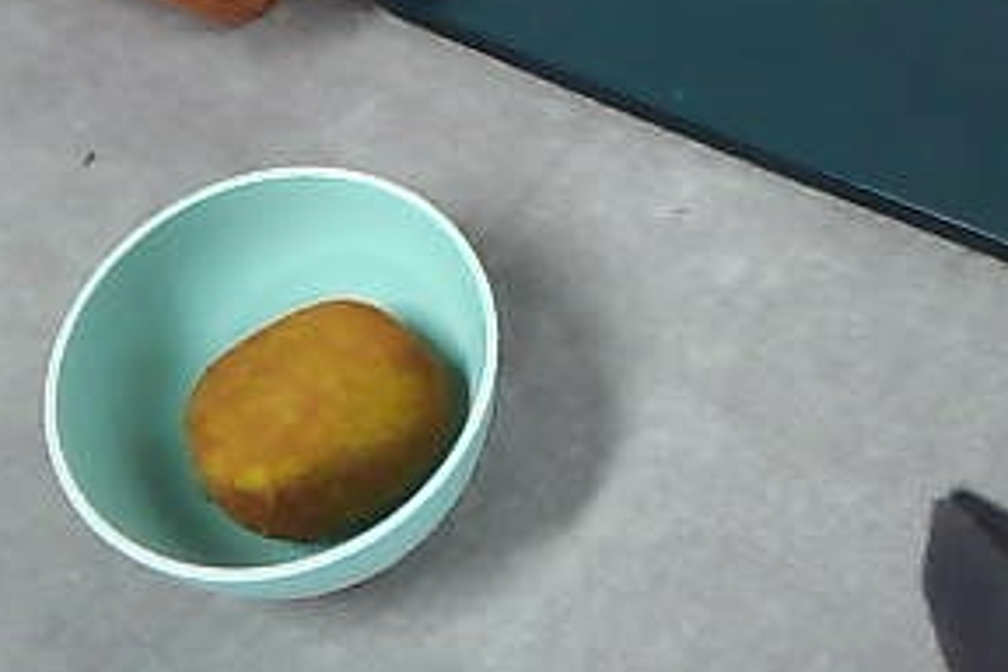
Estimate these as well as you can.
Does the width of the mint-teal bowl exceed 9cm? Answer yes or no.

Yes.

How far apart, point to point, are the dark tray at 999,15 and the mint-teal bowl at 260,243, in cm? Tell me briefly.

Straight line: 23.0cm.

